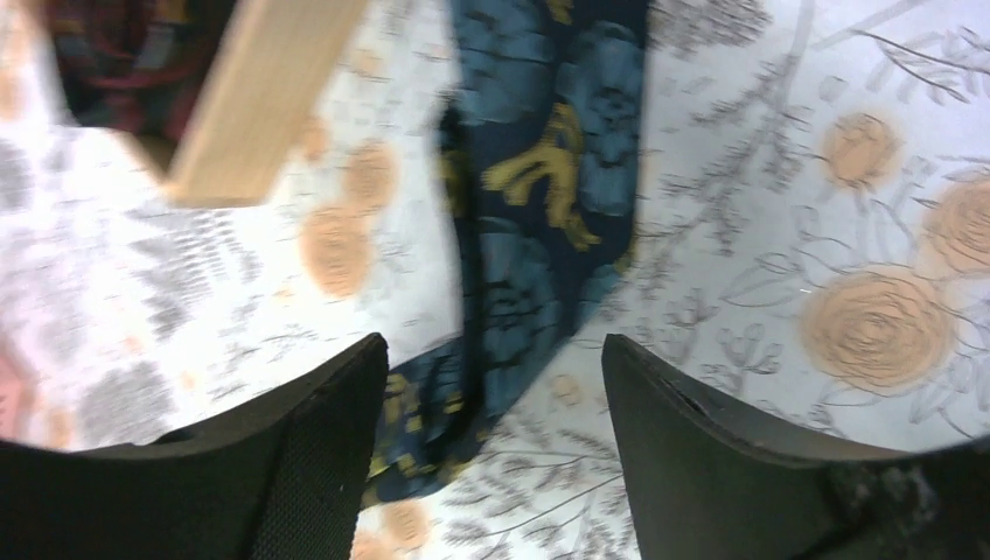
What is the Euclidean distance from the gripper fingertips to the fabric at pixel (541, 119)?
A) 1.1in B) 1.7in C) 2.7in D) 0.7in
C) 2.7in
